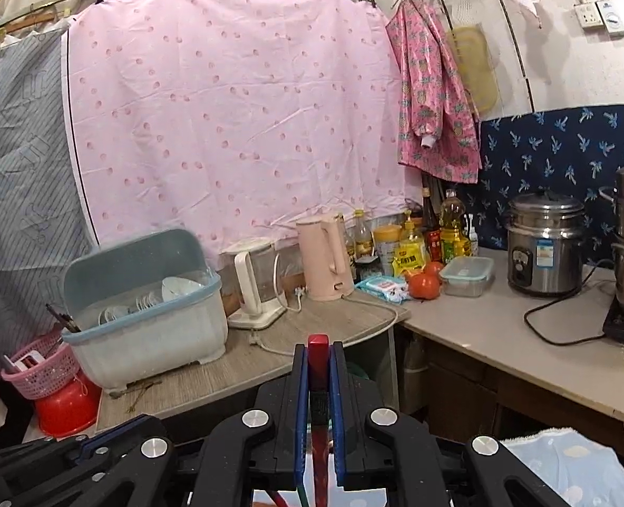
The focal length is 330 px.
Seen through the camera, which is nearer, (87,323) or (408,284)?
(87,323)

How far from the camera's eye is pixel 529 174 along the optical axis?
0.930 m

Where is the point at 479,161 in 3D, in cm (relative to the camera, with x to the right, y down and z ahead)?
(62.2, -35.6, 108.0)

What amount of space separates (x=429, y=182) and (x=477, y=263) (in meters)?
0.413

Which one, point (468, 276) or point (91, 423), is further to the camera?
point (468, 276)

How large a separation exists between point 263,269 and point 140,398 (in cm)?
47.2

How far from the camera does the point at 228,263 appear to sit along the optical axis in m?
0.933

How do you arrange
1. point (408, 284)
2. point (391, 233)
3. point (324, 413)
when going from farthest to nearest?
point (391, 233) → point (408, 284) → point (324, 413)

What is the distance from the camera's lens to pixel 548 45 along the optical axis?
741 mm

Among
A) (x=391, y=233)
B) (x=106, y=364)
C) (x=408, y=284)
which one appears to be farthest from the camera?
(x=391, y=233)

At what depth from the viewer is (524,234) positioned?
0.739m

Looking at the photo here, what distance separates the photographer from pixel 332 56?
1057mm

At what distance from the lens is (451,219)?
1.043 m

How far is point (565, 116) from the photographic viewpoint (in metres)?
0.726

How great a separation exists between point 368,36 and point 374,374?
127.1cm

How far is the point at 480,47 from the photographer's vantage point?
990mm

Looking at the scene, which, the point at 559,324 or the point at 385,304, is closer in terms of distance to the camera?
the point at 559,324

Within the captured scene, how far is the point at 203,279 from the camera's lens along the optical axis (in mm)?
818

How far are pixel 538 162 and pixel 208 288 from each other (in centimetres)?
107.5

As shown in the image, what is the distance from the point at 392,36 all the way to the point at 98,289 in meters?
1.401

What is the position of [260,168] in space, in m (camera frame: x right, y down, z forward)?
(-0.159, -0.265, 0.986)

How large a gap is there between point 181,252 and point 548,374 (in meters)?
0.903

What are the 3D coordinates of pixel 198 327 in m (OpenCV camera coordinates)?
(-0.254, 0.162, 0.690)
